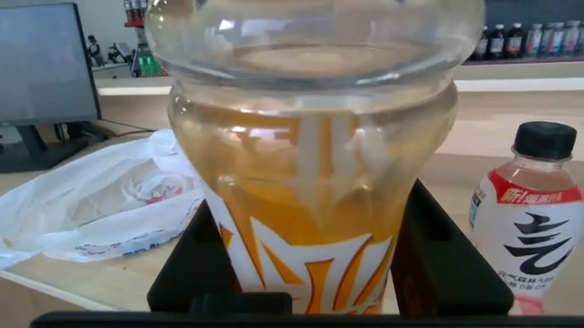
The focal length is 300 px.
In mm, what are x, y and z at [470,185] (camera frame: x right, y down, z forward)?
(304, 33, 499)

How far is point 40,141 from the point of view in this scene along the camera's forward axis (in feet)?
2.675

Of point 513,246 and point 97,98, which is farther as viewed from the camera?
point 97,98

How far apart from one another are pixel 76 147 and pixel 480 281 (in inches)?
39.37

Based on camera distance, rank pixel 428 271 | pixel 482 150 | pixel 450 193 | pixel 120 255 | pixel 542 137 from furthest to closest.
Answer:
pixel 482 150 > pixel 450 193 > pixel 120 255 > pixel 542 137 > pixel 428 271

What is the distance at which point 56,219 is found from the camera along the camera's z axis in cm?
48.8

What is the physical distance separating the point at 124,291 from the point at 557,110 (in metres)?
0.721

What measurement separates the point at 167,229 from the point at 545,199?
0.426 meters

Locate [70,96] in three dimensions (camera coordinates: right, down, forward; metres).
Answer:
(-0.540, -0.173, 0.728)

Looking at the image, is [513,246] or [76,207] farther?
[76,207]

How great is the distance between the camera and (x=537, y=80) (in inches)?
17.31

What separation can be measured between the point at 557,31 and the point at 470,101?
0.958 metres

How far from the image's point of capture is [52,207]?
0.491 metres

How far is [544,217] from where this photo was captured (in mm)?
186

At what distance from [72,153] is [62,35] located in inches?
11.82

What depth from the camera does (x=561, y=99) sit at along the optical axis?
1.599 feet

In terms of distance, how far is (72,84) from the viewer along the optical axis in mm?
721

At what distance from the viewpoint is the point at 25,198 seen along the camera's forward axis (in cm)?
45.6

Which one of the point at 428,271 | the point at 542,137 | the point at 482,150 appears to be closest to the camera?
the point at 428,271

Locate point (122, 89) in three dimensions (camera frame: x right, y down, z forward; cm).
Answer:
(-41.2, -18.8, 73.0)

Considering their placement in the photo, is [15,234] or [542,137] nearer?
[542,137]

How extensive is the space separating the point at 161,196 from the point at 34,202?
0.612ft

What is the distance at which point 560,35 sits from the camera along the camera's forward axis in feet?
3.604
